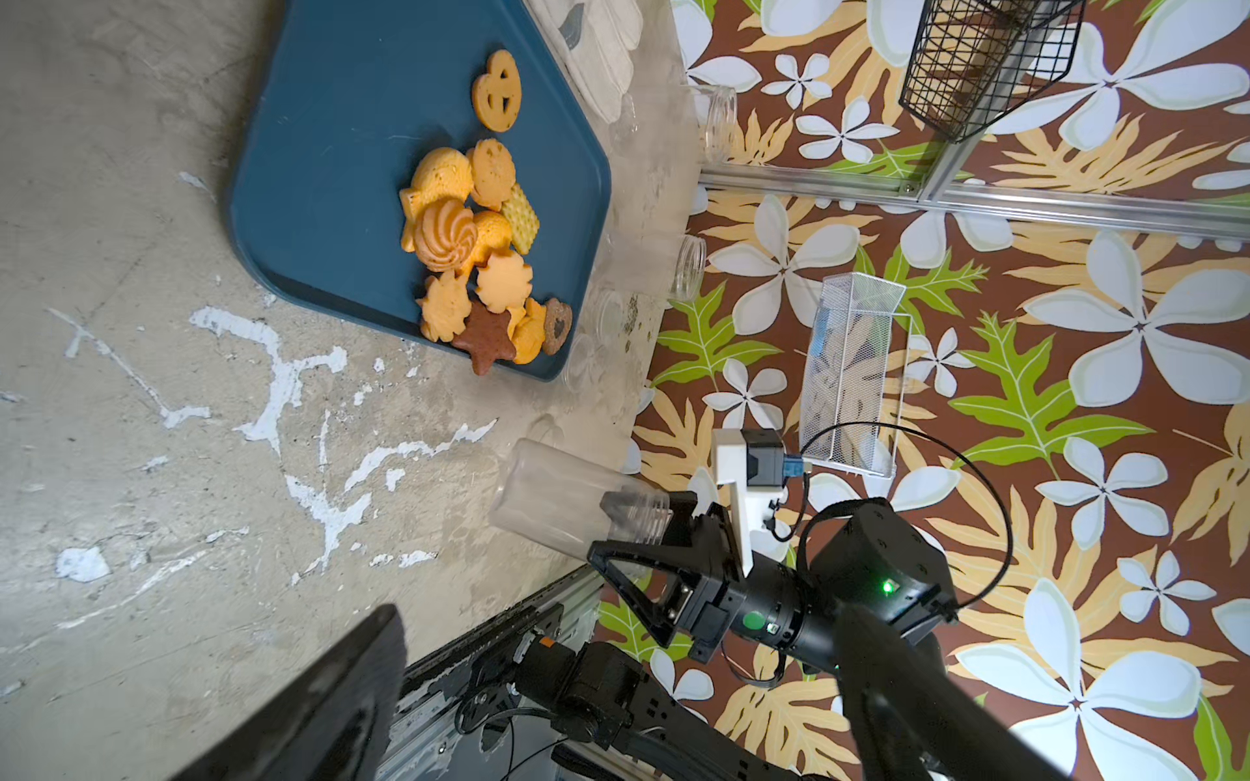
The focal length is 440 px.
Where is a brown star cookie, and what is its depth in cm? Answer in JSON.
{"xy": [484, 340], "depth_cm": 31.5}
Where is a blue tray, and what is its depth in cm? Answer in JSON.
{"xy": [375, 66], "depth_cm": 22.0}
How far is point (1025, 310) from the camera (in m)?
0.685
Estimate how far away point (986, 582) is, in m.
0.644
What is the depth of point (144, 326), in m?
0.166
